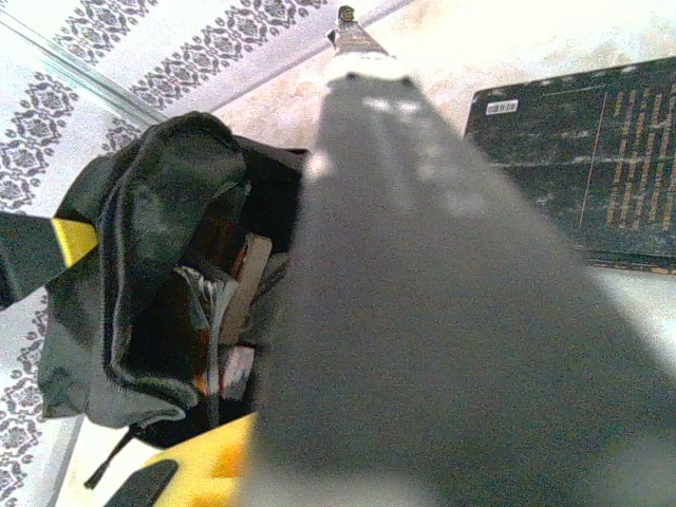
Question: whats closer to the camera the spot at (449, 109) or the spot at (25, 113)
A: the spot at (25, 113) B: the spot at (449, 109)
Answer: B: the spot at (449, 109)

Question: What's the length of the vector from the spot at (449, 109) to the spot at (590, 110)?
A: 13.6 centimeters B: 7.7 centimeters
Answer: A: 13.6 centimeters

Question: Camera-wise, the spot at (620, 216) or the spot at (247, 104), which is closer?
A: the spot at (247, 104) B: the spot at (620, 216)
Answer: B: the spot at (620, 216)

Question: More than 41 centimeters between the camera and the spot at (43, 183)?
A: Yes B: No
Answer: A: Yes

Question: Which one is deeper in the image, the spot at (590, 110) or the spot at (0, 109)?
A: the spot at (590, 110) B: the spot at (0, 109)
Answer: B: the spot at (0, 109)

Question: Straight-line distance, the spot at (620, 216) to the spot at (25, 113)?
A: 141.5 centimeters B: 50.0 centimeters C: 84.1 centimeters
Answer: C: 84.1 centimeters

